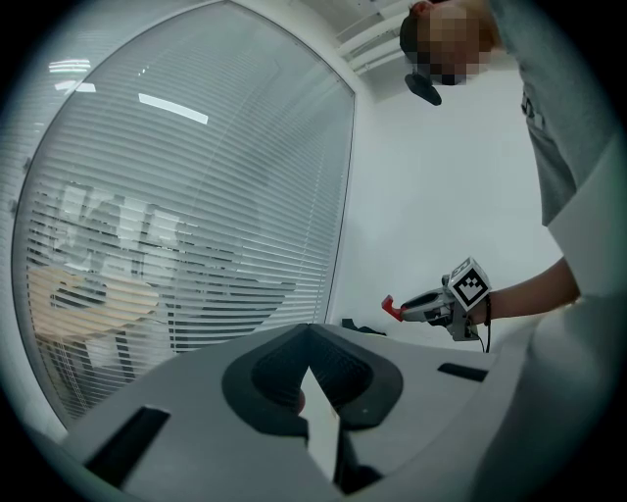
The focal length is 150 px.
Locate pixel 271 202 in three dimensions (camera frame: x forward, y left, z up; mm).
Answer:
(473, 142, 164)

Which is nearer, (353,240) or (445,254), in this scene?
(445,254)

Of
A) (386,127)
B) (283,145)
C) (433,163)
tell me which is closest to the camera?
(283,145)

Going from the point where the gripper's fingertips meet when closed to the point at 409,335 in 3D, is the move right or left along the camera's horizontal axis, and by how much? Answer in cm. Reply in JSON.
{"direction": "right", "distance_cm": 41.3}

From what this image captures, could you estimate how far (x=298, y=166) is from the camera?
1.752 ft

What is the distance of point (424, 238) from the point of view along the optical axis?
57.1 centimetres

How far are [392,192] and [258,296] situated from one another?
761 mm

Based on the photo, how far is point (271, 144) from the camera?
447 millimetres

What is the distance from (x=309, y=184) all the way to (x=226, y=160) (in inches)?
12.77

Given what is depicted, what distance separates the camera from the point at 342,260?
754 millimetres

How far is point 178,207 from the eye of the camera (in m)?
0.287

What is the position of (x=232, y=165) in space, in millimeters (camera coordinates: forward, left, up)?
(368, 240, 254)

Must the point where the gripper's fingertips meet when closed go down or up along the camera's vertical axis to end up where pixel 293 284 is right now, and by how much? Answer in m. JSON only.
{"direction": "down", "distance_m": 0.076}

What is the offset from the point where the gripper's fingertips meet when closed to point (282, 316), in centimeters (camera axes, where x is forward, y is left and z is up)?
(41.1, 12.6, -19.1)

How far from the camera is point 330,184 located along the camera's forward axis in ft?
2.191

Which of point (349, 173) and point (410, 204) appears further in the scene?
point (349, 173)

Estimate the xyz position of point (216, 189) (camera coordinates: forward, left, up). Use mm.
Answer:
(346, 270, 169)

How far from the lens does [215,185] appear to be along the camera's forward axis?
343 mm

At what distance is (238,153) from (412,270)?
0.797 metres

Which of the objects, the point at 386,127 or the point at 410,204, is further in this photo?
the point at 386,127

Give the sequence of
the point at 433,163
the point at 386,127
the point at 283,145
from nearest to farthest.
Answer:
the point at 283,145 < the point at 433,163 < the point at 386,127

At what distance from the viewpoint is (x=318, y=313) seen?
66.8cm

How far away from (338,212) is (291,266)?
0.368m

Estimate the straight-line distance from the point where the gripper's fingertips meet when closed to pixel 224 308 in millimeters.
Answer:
397

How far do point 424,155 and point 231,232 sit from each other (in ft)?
3.163

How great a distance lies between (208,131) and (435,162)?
97.0cm

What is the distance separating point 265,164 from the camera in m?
0.440
